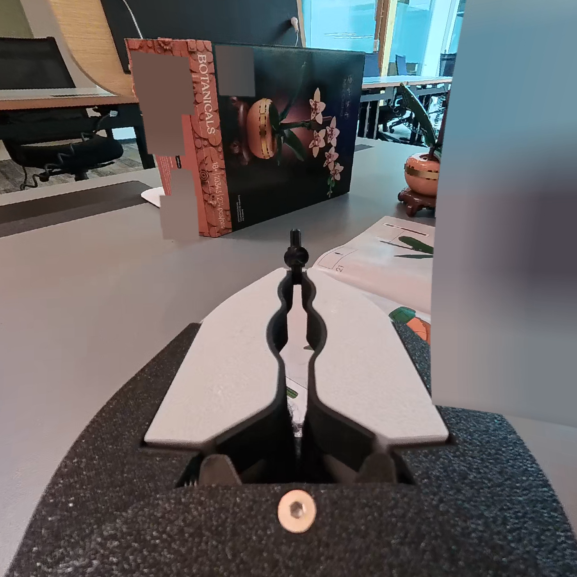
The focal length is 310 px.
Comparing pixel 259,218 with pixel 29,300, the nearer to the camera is pixel 29,300.
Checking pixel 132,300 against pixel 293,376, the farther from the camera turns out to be pixel 132,300.
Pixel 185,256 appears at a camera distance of 0.350 m.
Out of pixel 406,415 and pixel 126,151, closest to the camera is pixel 406,415.
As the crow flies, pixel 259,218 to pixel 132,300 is 0.200 m.
